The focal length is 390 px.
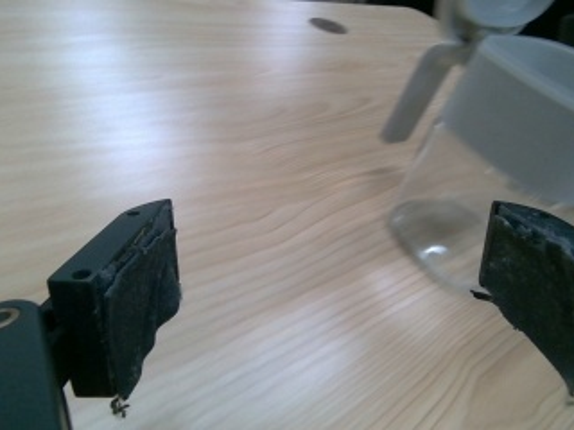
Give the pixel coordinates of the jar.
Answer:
(528, 151)

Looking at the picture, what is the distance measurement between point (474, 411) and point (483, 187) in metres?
0.092

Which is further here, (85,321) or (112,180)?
(112,180)

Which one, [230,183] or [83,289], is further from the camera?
[230,183]

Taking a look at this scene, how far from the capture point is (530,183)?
0.492ft

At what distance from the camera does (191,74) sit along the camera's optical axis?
29.9cm

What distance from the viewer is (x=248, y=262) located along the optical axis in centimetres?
18.1

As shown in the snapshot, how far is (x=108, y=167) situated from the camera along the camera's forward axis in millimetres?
205

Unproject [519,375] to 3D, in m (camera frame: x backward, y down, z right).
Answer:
(-0.170, 0.071, 0.103)

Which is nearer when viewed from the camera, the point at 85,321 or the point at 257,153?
the point at 85,321

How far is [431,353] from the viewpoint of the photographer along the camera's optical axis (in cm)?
16.8

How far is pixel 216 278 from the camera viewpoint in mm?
171

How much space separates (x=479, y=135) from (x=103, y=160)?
0.184 m

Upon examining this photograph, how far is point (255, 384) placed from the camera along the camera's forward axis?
0.142 metres

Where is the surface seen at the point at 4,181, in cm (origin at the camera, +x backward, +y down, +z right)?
(-18.2, -1.6, -13.2)

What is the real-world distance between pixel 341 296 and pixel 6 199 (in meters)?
0.158

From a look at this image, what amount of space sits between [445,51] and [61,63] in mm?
248

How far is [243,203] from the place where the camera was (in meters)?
0.209
